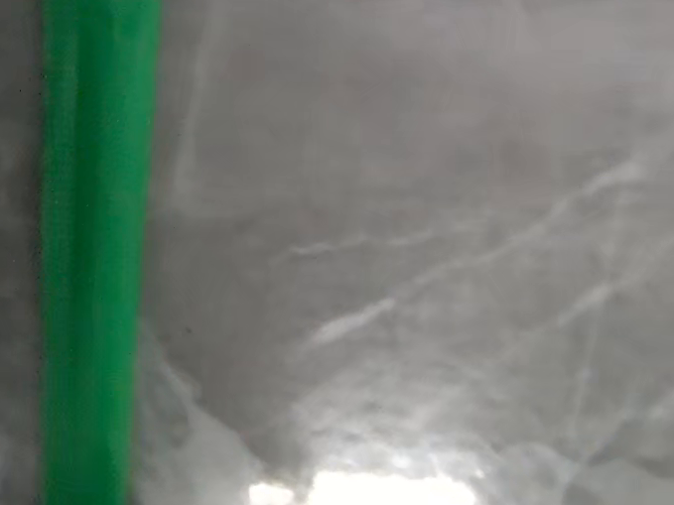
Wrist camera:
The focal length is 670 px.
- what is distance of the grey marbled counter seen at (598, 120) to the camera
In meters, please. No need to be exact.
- 0.09 m
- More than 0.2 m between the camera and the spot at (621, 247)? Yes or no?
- no
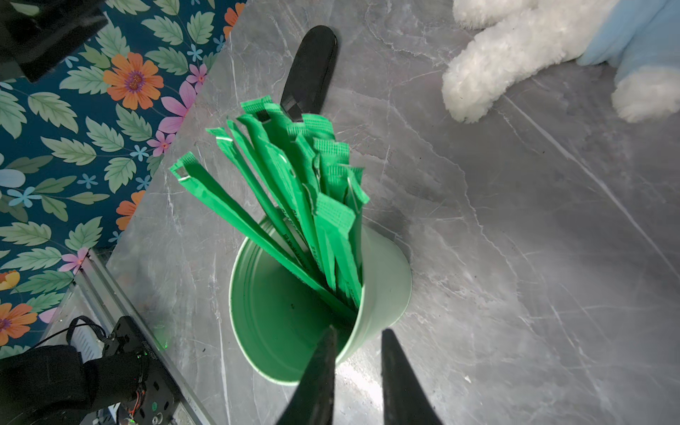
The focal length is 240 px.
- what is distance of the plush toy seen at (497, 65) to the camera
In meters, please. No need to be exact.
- 0.23 m
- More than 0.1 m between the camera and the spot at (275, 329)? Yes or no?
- yes
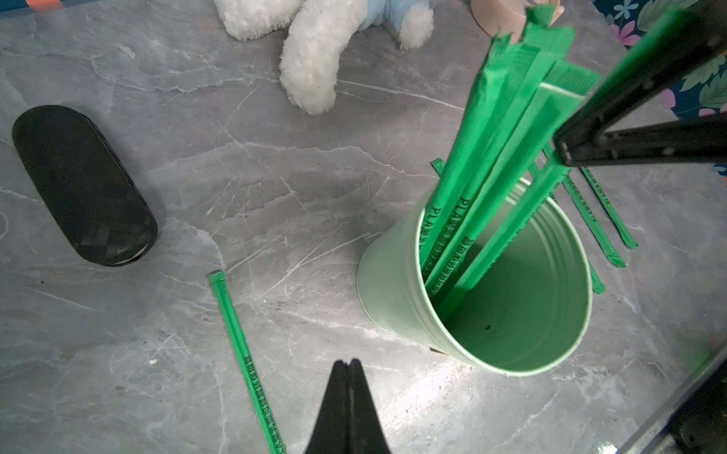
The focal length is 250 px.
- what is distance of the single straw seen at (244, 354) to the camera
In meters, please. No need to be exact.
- 0.24 m
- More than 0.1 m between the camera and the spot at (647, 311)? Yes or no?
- yes
